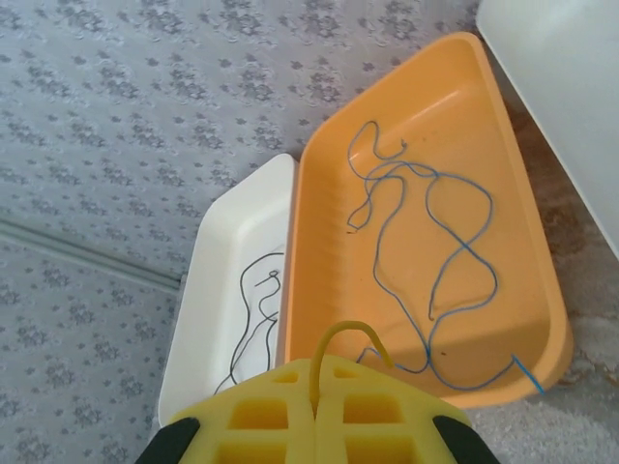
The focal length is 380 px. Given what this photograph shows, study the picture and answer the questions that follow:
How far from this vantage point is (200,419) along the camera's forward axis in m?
0.06

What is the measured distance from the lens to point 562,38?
14.11 inches

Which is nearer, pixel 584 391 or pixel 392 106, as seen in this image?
pixel 584 391

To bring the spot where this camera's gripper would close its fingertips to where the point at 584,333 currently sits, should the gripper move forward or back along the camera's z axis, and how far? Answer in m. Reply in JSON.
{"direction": "forward", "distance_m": 0.167}

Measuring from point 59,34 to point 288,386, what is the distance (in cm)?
51.2

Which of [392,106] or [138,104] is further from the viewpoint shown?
[138,104]

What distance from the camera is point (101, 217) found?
704 mm

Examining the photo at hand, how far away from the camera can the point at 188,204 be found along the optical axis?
672 millimetres

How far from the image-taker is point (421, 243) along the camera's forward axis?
387 millimetres

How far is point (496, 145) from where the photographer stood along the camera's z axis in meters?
0.36

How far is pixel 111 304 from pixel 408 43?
2.414ft

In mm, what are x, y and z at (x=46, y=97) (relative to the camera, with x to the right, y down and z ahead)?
(-344, -177, 487)

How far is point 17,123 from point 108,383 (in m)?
0.48

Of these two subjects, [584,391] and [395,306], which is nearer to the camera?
[584,391]

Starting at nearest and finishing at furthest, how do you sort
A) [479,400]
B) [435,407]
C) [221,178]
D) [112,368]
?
[435,407] → [479,400] → [221,178] → [112,368]

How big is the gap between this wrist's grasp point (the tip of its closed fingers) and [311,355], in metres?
0.30

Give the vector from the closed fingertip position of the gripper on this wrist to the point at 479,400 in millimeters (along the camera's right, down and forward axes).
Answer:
(101, 66, 133)

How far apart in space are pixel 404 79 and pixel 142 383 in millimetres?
738

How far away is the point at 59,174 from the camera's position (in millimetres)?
607

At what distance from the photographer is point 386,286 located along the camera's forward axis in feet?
1.31

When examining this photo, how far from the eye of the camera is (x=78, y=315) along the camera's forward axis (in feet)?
2.41

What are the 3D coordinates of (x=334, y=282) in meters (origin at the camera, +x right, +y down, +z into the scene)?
(0.027, 0.058, 0.438)

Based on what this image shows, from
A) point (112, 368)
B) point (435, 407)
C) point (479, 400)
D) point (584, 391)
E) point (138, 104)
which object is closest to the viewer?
point (435, 407)

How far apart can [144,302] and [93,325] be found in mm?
115

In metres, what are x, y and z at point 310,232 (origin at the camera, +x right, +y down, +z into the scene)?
(0.000, 0.000, 0.454)

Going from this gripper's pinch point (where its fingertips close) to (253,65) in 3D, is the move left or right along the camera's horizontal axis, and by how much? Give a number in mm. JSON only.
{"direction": "left", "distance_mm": 70}

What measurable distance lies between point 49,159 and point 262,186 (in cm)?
33.2
